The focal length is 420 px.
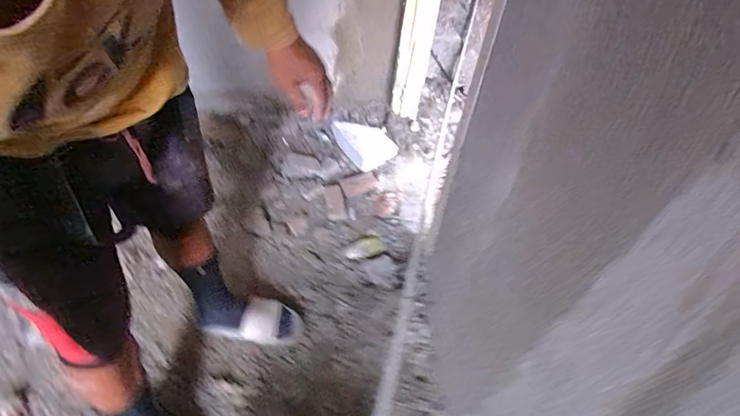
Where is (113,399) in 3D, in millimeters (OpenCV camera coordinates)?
(-407, 305, 674)

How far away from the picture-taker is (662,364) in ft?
1.062

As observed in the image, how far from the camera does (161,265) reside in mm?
1156

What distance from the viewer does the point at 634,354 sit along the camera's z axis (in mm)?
356

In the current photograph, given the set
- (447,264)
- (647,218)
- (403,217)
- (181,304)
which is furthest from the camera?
(403,217)

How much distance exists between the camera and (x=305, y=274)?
1.177 metres

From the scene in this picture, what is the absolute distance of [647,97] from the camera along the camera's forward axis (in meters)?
0.344

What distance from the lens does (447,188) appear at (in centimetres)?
88.2

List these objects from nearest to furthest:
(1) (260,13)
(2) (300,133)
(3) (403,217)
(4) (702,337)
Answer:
(4) (702,337) < (1) (260,13) < (3) (403,217) < (2) (300,133)

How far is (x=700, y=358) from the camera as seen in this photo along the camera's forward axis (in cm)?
29.1

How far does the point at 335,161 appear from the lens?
150.8cm

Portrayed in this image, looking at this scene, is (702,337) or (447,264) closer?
(702,337)

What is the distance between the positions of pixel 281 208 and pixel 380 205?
0.316m

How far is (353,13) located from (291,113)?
430 mm

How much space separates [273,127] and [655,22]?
1408 millimetres

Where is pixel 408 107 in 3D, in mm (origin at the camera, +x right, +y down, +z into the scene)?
(154, -395, 1673)

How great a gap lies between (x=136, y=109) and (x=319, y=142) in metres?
1.103

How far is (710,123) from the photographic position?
0.922 ft

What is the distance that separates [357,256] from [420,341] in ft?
1.107

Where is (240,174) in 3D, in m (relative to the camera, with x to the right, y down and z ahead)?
(-0.439, -0.113, 1.438)

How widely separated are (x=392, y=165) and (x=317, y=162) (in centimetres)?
26.4

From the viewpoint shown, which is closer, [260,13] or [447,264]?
[260,13]

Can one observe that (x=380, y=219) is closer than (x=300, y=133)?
Yes
